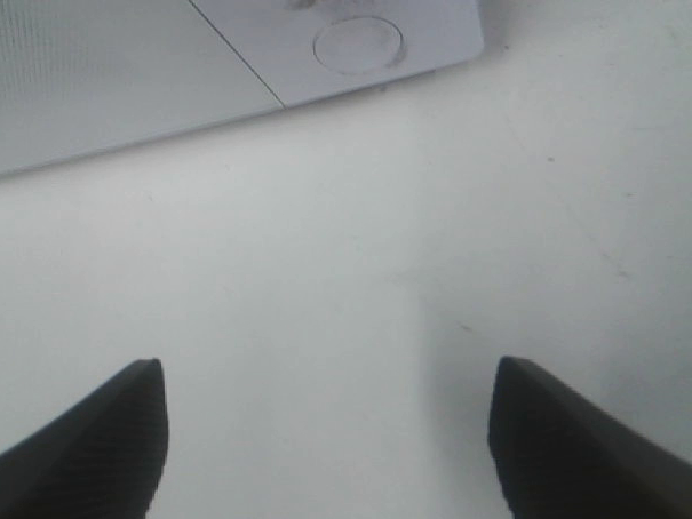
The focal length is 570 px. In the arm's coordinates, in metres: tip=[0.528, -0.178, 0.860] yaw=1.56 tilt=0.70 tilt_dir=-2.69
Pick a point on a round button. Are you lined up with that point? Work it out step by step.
Round button: pixel (360, 45)
Spot straight below the gripper: (423, 399)
Gap right in the image ~ -0.011 m
Gap up in the image ~ 0.137 m
Image right, in the arm's axes = (cos(yaw), sin(yaw)) = (cos(1.56), sin(1.56)) = (0.011, 1.000)
Image up, in the arm's axes = (-sin(yaw), cos(yaw)) = (-1.000, 0.011)
Move = gap right * image right + gap up * image up = -0.011 * (0.011, 1.000) + 0.137 * (-1.000, 0.011) = (-0.137, -0.009) m
Goal = tip + move = (0.528, -0.178) + (-0.137, -0.009) = (0.391, -0.187) m
Distance to move = sqrt((-0.137)**2 + (-0.009)**2) = 0.137 m
Lined up (within 0.02 m)? 0.137 >= 0.02, so no
